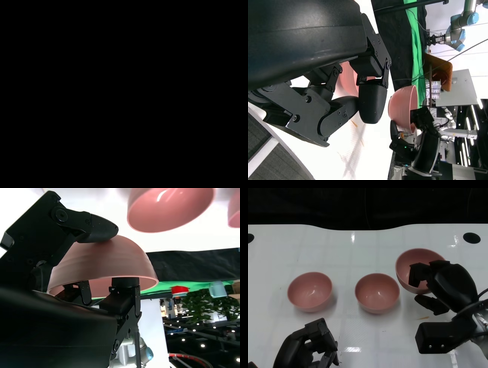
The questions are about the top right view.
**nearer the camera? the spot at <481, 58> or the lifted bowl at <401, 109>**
The lifted bowl at <401, 109>

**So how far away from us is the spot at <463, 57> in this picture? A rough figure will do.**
About 2.1 metres

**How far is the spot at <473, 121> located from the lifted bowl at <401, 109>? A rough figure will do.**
About 5.2 metres

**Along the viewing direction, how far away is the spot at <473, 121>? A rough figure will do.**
About 4.4 metres

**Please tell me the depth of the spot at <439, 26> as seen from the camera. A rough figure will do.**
About 2.0 metres

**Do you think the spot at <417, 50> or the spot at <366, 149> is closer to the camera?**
The spot at <366, 149>

